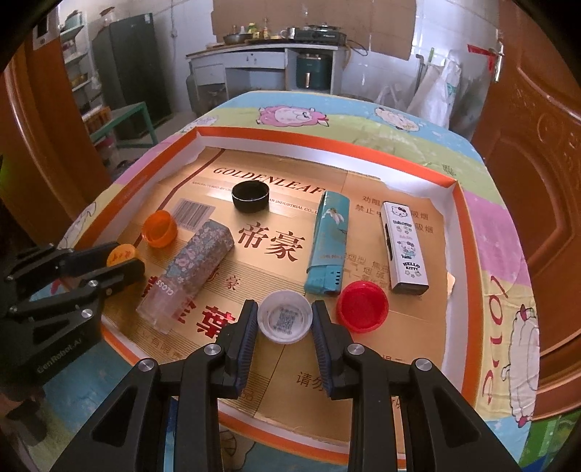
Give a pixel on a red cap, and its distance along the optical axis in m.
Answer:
(362,306), 0.122 m

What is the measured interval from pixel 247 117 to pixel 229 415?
1.259 ft

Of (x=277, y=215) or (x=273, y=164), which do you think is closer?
(x=277, y=215)

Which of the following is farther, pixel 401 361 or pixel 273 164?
pixel 273 164

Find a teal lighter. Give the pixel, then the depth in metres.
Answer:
[326, 241], 0.143 metres

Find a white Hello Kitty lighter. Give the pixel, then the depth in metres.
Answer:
[403,248], 0.141 metres

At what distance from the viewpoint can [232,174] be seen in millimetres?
211

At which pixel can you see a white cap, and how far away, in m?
[285,321], 0.122 m

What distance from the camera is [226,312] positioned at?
13.1 centimetres

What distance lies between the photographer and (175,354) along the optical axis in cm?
11.6

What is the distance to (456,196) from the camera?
16.1 cm

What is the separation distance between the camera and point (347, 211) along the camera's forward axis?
0.162m

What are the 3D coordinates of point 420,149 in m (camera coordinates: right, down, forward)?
(0.200, -0.147, 0.266)

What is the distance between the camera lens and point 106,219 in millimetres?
157

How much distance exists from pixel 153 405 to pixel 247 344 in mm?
47

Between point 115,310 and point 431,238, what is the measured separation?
10.30 inches

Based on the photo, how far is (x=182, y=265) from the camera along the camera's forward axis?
128 millimetres

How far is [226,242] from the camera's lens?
0.146 meters

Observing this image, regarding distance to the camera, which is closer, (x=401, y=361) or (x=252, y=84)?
(x=401, y=361)

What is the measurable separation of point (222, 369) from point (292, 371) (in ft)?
0.181

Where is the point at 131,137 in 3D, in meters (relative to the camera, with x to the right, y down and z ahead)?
(-1.714, -1.233, 1.810)
